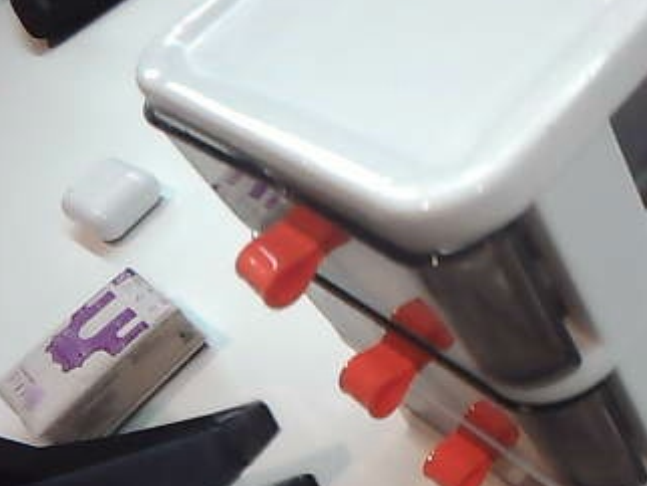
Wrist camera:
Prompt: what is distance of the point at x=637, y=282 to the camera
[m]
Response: 0.164 metres

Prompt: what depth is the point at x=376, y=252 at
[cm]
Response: 16.8 centimetres

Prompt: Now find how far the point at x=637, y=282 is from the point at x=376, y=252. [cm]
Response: 4.9 centimetres

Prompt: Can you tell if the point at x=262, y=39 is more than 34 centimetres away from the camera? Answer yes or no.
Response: no

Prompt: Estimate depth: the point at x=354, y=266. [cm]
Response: 19.6 centimetres

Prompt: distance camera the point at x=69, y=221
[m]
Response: 0.529 metres

